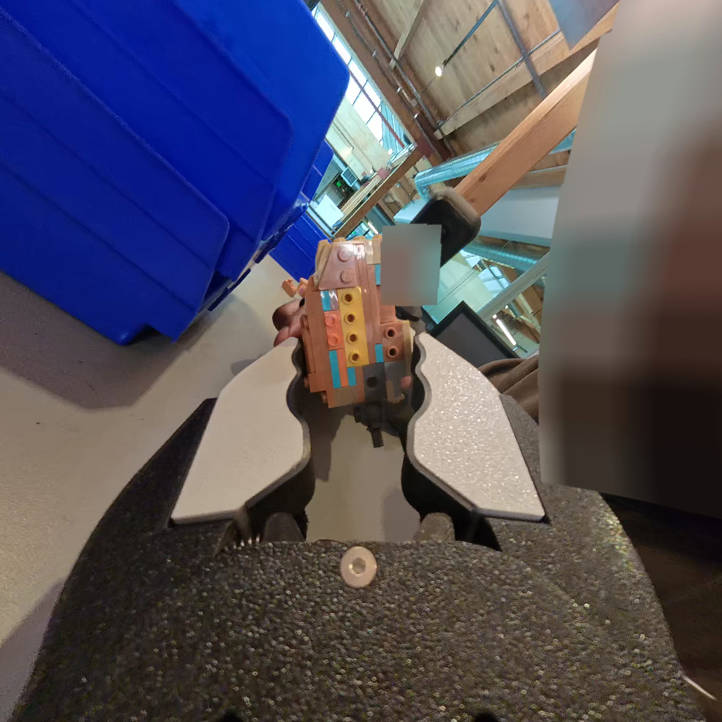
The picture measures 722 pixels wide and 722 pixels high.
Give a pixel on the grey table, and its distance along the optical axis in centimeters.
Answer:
(78, 410), 13.5 centimeters

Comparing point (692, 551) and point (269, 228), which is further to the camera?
point (692, 551)

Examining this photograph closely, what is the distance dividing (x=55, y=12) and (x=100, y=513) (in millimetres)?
183

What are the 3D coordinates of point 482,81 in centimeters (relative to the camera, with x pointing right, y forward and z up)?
(152.3, 380.5, 351.2)

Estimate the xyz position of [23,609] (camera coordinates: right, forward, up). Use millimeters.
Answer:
(-98, 88, -72)

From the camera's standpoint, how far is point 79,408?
0.14 meters

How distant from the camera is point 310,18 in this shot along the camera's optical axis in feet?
0.37

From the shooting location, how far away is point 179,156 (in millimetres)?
131

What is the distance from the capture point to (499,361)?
0.45 metres

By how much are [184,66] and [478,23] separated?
15.579ft

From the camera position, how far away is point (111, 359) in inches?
6.50

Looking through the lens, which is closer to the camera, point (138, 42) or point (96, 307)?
point (138, 42)

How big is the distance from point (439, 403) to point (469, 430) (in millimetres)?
12

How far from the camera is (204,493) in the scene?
0.213 feet

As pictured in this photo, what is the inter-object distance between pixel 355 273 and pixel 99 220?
123 mm

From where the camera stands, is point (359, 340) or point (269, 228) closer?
point (359, 340)

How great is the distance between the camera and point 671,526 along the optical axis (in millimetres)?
209

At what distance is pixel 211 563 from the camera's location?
0.05 meters
